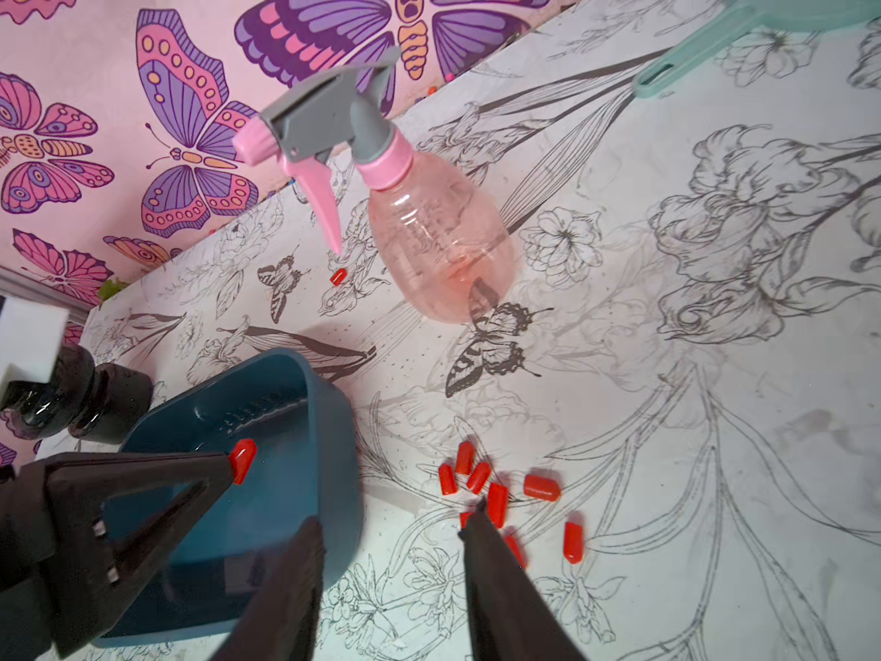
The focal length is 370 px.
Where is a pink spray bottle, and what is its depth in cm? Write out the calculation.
Location: (446, 247)
Edge pixels: (303, 80), (457, 322)
Span in pixels = √((457 − 303)² + (322 − 80)²) = 287 px
Real span ≈ 17.2 cm
Distance = focal length × real span / span in pixels = 370 × 17.2 / 287 = 22.2 cm
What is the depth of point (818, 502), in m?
0.162
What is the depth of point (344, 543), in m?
0.238
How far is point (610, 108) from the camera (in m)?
0.294
